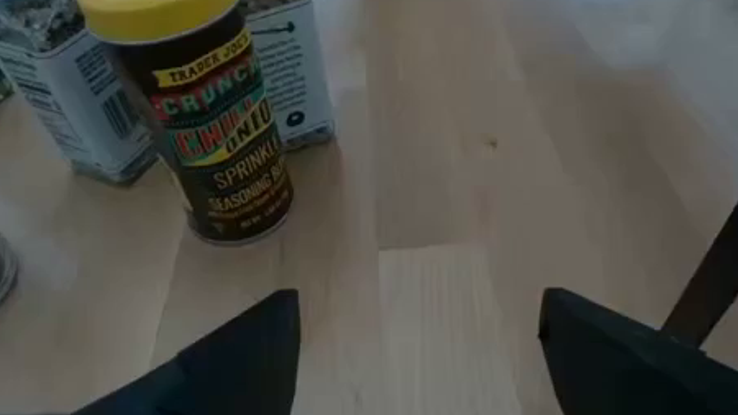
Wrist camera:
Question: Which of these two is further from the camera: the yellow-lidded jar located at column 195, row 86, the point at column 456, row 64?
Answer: the point at column 456, row 64

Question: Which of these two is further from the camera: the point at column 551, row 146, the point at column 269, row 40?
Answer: the point at column 551, row 146

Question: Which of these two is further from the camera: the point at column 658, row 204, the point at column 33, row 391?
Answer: the point at column 658, row 204

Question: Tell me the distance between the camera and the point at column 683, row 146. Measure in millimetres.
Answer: 247 mm

